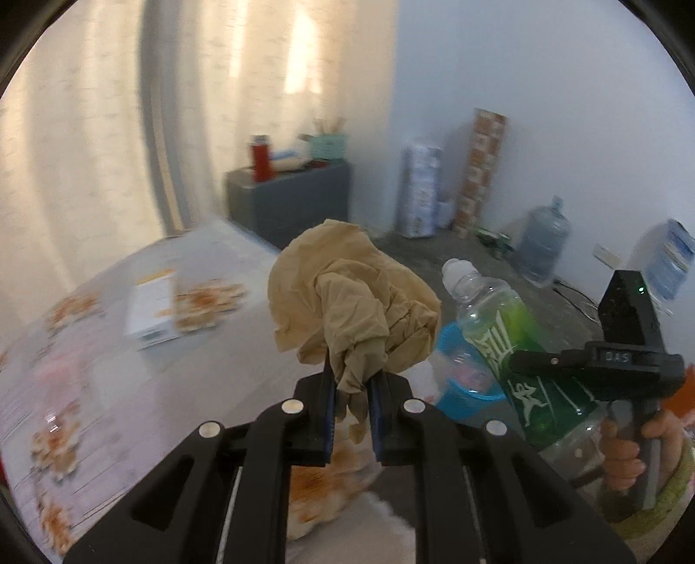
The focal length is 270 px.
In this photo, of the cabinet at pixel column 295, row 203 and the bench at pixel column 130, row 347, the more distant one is the cabinet.
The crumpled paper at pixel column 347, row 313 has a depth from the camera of 101 mm.
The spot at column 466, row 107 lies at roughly 1222 mm from the camera.
